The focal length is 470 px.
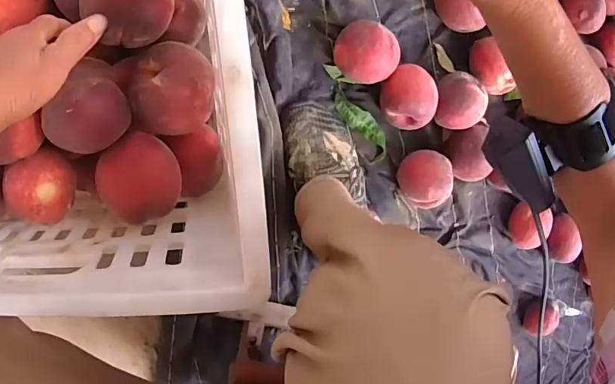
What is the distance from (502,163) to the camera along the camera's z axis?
27.7 cm

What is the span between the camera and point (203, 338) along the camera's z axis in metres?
0.630

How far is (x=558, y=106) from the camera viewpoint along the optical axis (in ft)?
0.817

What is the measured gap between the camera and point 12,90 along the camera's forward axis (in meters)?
0.228

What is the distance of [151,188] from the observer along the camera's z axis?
0.378 m

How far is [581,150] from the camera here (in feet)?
0.837

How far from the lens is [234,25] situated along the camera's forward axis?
9.92 inches

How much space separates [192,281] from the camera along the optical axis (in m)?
0.305

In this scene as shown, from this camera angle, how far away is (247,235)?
0.952 ft
